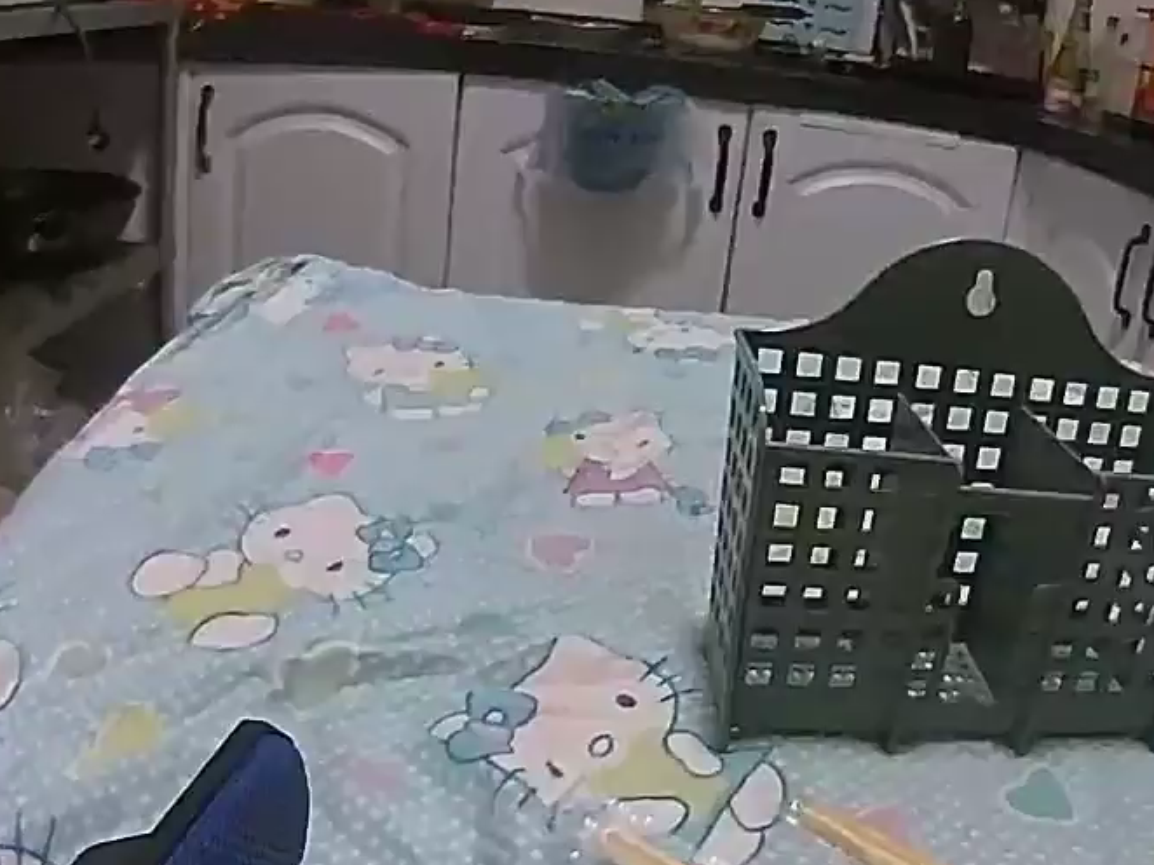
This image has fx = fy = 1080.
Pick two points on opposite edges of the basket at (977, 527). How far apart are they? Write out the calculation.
Real size ~ 17.6 cm
Edge pixels: (969, 736), (1007, 247)
Apparent size = sqrt((1007 - 969)**2 + (736 - 247)**2) = 490 px
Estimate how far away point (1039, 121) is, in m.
1.458
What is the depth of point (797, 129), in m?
1.497
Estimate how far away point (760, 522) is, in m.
0.325
